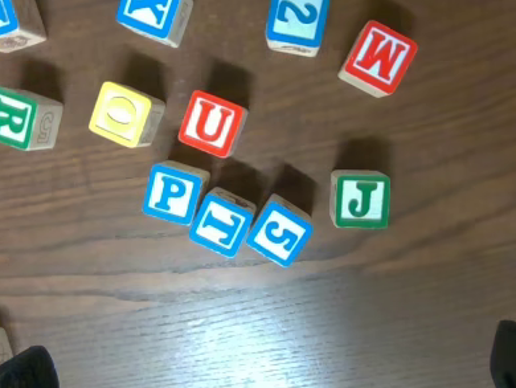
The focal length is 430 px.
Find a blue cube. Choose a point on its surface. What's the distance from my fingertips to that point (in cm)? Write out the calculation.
Where the fingertips would meet: pixel (258, 370), depth ~ 9.5 cm
Blue cube: pixel (297, 21), depth ~ 22.8 cm
Forward = object depth - fingertip depth = 22.8 - 9.5 = 13.3 cm
Right of the fingertips ~ 2.0 cm
Down from the fingertips ~ -13.6 cm
Total distance = sqrt(forward**2 + right**2 + down**2) = sqrt(13.3**2 + 2.0**2 + (-13.6)**2) = 19.1 cm
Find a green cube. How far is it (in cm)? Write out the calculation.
Position in the image: (359, 186)
Opposite edges: (331, 199), (389, 199)
Span in the image = 389 - 331 = 58 px
Actual span ~ 3.3 cm
Distance = focal length * actual span / span in the image = 430 * 3.3 / 58 = 24.5 cm
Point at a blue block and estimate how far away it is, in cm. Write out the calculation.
Position in the image: (282, 229)
Opposite edges: (266, 256), (295, 209)
Span in the image = sqrt((295 - 266)**2 + (256 - 209)**2) = 55 px
Actual span ~ 3.2 cm
Distance = focal length * actual span / span in the image = 430 * 3.2 / 55 = 25.0 cm
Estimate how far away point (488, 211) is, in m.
0.270
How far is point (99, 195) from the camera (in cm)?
28.4
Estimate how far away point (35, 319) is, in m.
0.306
